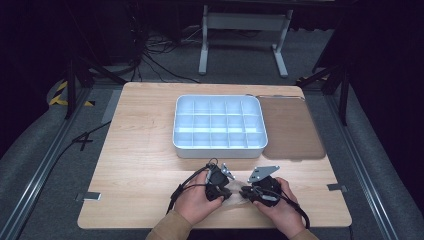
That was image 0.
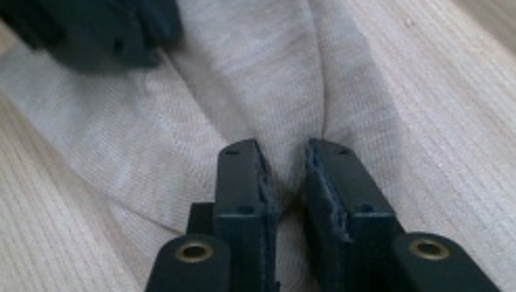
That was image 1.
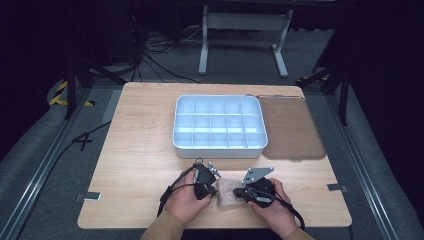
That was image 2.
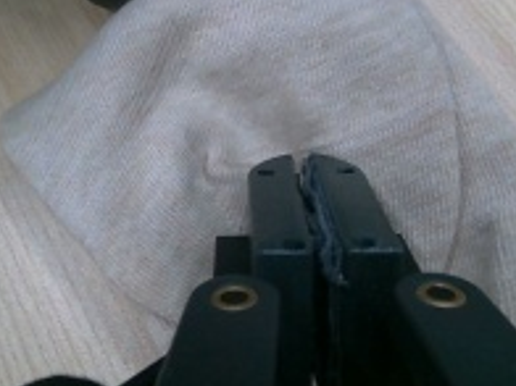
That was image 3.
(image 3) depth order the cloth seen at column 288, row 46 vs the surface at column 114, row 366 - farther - The surface at column 114, row 366.
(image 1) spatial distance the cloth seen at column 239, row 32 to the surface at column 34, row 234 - 7.6 centimetres.
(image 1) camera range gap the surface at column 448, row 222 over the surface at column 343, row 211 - 4.9 centimetres.
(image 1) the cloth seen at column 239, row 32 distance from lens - 10.0 centimetres.
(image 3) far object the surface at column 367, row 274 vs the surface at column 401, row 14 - The surface at column 401, row 14.
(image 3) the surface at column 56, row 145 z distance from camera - 9.7 centimetres.
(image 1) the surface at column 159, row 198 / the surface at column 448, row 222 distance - 7.3 centimetres.
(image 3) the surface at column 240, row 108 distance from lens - 9.7 centimetres.
